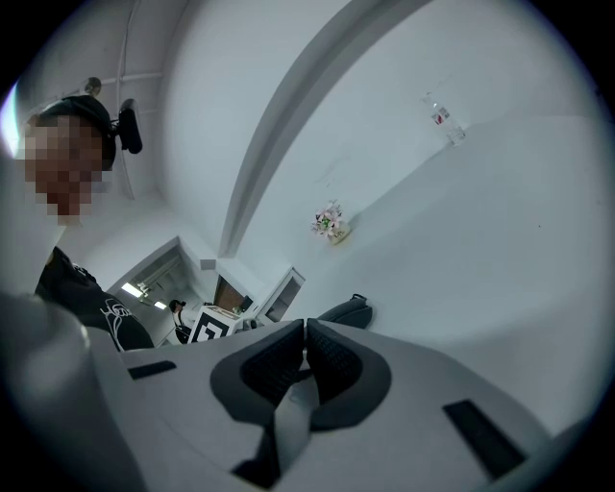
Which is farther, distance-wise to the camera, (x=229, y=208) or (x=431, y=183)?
(x=229, y=208)

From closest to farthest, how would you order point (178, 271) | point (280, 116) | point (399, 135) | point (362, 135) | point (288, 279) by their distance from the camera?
point (399, 135) < point (362, 135) < point (280, 116) < point (288, 279) < point (178, 271)

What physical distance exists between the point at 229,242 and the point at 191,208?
22.31 inches

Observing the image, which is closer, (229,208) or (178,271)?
(229,208)

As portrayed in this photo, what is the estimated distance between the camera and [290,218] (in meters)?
1.016

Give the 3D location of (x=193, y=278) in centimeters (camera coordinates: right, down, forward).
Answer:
(-301.3, 83.9, 320.5)

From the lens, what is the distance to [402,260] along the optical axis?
0.840ft

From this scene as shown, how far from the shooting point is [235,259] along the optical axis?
1.712 meters

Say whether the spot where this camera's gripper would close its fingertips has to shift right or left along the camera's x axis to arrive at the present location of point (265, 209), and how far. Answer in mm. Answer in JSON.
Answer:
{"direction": "left", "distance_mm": 317}

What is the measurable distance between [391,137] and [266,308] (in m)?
1.274

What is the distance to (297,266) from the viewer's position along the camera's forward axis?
129.3cm

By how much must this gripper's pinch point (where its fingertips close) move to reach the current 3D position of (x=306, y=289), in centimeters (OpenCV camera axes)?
(-0.2, 12.0, 45.9)

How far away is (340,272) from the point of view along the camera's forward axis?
445mm

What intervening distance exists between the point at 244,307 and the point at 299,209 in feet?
3.758

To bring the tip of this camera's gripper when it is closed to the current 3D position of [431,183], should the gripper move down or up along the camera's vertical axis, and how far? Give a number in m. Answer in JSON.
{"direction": "up", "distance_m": 0.244}

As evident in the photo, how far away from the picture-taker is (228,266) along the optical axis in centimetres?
164.8

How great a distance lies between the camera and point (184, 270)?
3.375 meters

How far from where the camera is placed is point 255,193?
3.348 feet

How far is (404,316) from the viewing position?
17.0cm

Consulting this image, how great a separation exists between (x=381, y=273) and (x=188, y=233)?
2.080 m

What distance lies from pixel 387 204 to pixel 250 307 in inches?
54.11

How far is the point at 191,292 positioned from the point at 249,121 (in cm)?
569.3

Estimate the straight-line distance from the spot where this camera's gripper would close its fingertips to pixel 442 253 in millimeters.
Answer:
234

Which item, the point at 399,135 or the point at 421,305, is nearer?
the point at 421,305

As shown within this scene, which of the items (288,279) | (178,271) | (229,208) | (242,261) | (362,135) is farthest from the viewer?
(178,271)

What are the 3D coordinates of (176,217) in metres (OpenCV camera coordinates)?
(-1.729, -0.376, 1.504)

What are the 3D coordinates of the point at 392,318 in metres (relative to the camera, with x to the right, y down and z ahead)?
(0.124, 0.106, 0.184)
